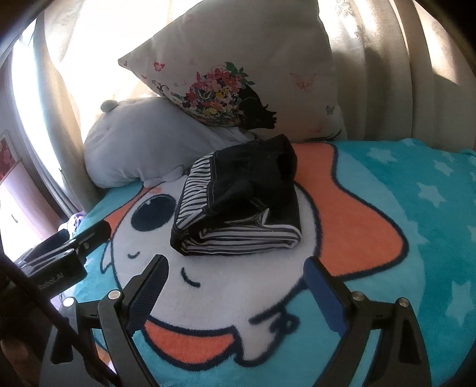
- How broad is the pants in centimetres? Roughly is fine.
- 14 centimetres
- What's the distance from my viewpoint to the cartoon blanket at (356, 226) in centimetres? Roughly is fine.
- 17 centimetres
